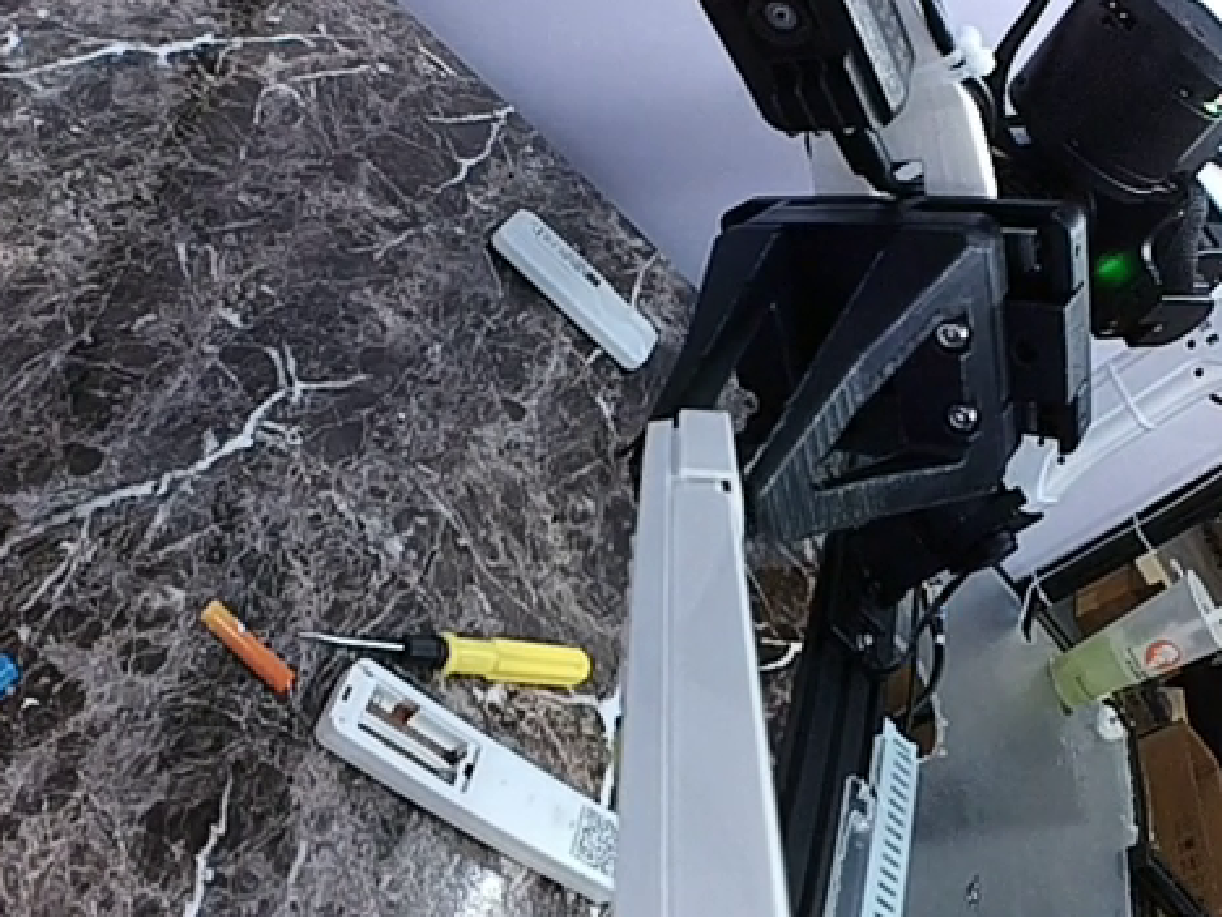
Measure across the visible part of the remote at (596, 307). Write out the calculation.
Real span: about 13.1 cm
Edge pixels: (505, 222), (648, 356)
Apparent span = sqrt((648 - 505)^2 + (356 - 222)^2) = 196 px
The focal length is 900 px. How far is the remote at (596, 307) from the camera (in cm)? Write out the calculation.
Depth = focal length * real span / apparent span = 900 * 13.1 / 196 = 60.2 cm
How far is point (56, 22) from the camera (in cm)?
36.7
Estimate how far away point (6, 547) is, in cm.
25.7
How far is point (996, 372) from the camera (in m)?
0.201
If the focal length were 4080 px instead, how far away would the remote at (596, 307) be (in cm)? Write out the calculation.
Depth = focal length * real span / apparent span = 4080 * 13.1 / 196 = 272.7 cm
